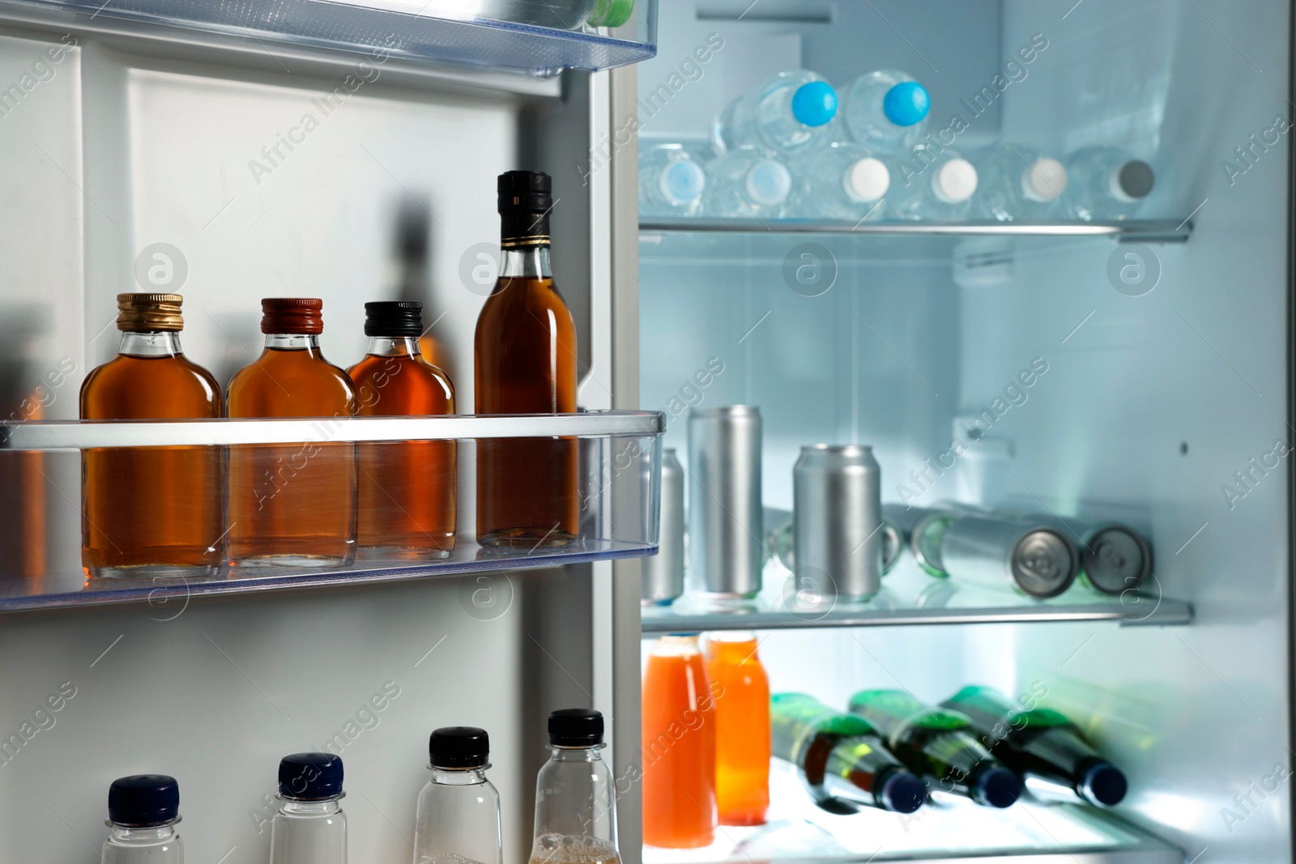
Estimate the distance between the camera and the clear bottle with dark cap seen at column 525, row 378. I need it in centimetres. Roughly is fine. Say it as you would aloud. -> ninety-seven centimetres
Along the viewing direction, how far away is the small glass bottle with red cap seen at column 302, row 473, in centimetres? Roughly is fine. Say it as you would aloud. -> eighty-eight centimetres
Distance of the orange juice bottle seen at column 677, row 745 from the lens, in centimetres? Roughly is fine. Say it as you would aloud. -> one hundred twenty-six centimetres
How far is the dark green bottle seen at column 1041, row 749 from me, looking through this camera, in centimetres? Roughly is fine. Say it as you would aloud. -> one hundred forty-one centimetres
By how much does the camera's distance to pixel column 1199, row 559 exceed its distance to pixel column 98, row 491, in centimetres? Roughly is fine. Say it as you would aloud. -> forty-seven centimetres
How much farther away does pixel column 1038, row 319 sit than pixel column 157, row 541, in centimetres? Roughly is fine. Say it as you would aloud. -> sixty-three centimetres
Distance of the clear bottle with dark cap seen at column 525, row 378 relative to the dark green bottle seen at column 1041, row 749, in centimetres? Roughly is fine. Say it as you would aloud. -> sixty-five centimetres
